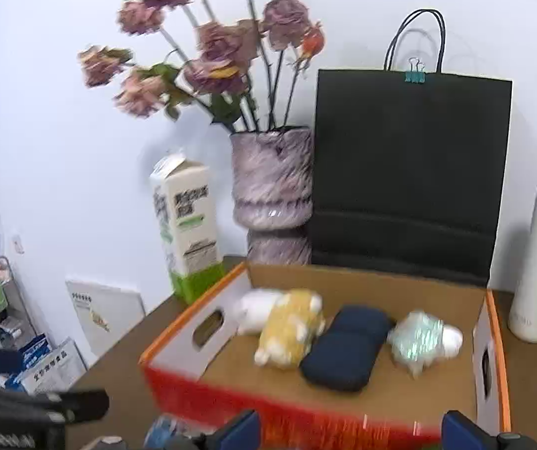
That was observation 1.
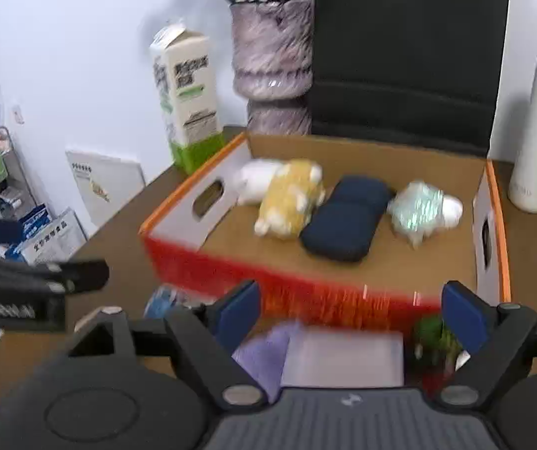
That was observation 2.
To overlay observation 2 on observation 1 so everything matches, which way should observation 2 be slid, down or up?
Down
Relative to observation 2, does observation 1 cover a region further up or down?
Up
